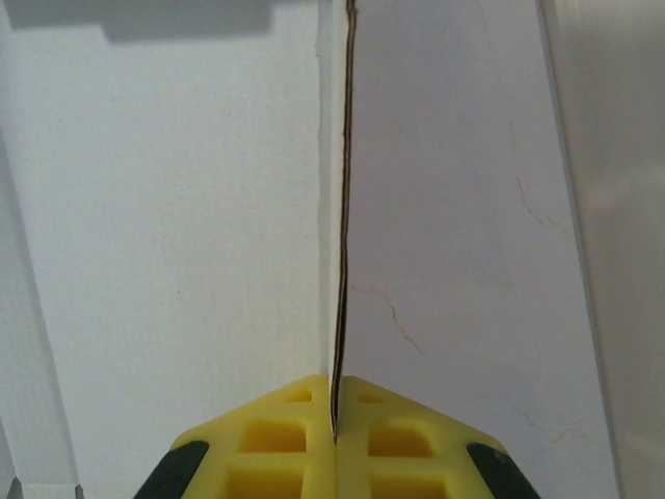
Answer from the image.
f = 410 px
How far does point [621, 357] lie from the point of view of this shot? Its depth is about 440 mm.
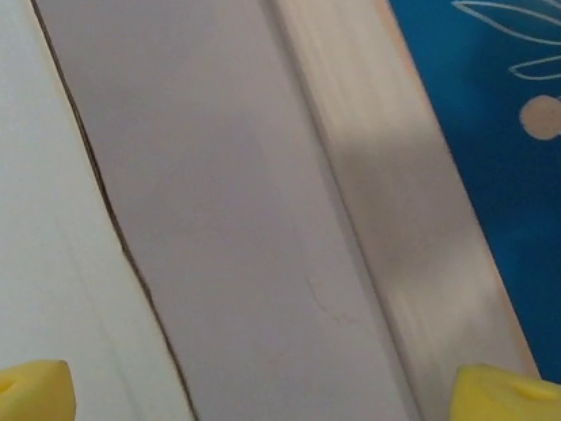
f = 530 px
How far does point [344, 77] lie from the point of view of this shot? Its depth is about 576 mm.
